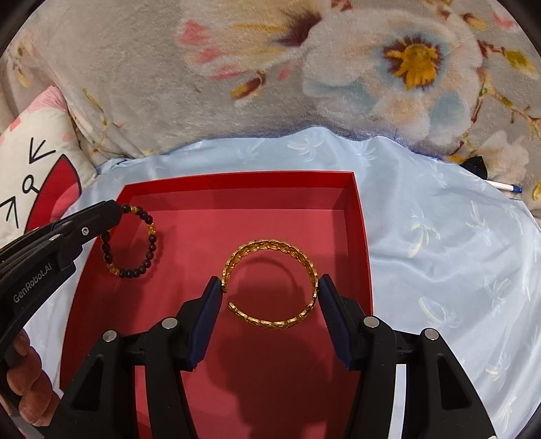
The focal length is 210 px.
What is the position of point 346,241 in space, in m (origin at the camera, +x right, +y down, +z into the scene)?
(0.067, 0.019, 0.181)

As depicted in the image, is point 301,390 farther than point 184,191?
No

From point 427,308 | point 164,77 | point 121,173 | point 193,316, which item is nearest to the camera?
point 193,316

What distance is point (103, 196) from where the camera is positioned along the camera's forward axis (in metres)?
0.284

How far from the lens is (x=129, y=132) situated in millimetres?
311

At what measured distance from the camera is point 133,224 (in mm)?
219

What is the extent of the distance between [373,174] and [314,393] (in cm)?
21.4

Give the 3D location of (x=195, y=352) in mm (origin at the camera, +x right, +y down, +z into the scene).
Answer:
(-28, 48, 64)

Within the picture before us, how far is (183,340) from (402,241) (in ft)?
0.610

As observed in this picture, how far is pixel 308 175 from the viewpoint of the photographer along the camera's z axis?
17.3 cm

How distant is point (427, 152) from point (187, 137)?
370mm

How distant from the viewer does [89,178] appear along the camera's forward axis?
0.335m

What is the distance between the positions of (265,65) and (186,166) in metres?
0.177

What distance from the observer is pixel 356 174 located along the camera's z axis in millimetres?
219

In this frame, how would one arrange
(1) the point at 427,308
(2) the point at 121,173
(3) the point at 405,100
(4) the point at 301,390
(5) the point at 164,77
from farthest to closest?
(2) the point at 121,173
(5) the point at 164,77
(3) the point at 405,100
(1) the point at 427,308
(4) the point at 301,390

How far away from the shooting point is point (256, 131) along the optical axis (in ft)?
0.957

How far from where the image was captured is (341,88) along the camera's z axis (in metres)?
0.203

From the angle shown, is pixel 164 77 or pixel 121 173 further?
pixel 121 173

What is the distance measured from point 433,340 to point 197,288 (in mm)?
177

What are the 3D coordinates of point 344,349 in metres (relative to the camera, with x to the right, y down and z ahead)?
(0.028, 0.048, 0.065)

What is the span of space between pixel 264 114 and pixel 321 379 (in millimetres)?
296

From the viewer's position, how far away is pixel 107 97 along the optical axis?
239mm
